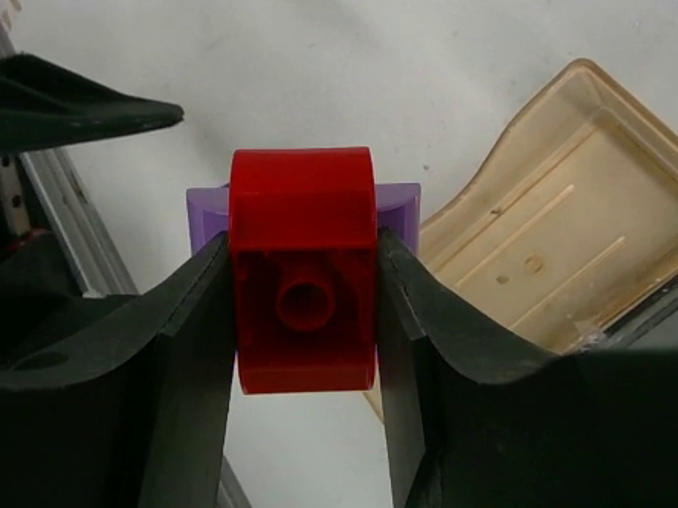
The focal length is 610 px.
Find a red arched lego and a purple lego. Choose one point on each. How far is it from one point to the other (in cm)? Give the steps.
Red arched lego: pixel (301, 205), depth ≈ 13.0 cm
Purple lego: pixel (396, 199), depth ≈ 15.5 cm
Offset in the image plane ≈ 2.3 cm
Depth offset = 15.5 - 13.0 = 2.5 cm
Distance = √(offset in the image plane² + depth offset²) = √(2.3² + 2.5²) = 3.4 cm
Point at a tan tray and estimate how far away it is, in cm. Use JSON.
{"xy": [590, 205], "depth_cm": 27.7}
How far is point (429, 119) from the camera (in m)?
0.325
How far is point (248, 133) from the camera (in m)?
0.392
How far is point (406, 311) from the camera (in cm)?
9.1
